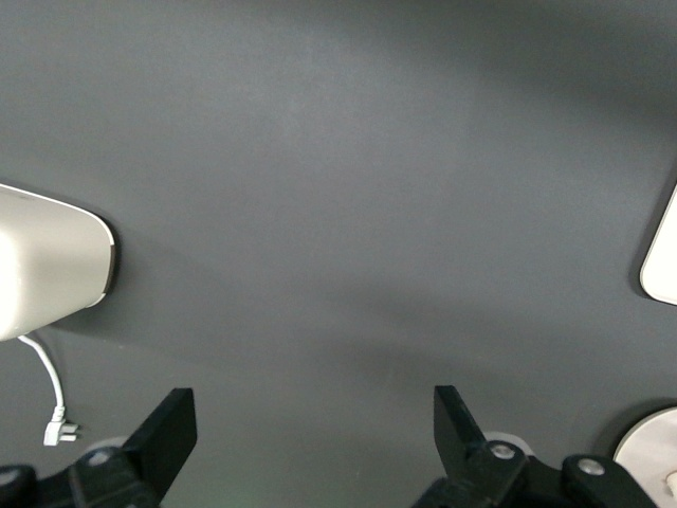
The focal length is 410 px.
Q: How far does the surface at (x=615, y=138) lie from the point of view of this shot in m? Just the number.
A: 0.492
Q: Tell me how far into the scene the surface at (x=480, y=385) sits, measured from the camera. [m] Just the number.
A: 0.563
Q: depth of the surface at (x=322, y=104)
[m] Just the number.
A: 0.504
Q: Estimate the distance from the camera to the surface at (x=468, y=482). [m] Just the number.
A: 0.091
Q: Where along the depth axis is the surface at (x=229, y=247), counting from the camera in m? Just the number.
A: 0.545
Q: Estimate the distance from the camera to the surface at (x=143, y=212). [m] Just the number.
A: 0.542
